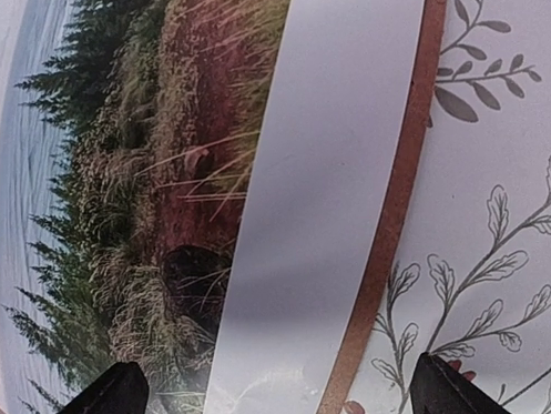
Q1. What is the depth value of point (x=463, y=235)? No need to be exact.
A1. 0.09m.

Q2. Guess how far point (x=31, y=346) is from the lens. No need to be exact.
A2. 0.15m, roughly.

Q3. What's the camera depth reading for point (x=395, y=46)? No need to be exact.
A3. Somewhere near 0.09m.

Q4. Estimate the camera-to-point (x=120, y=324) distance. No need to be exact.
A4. It's roughly 0.13m from the lens.

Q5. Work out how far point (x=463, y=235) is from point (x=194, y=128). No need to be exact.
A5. About 0.08m, straight-line.

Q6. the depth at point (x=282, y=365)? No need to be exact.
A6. Roughly 0.11m from the viewpoint.

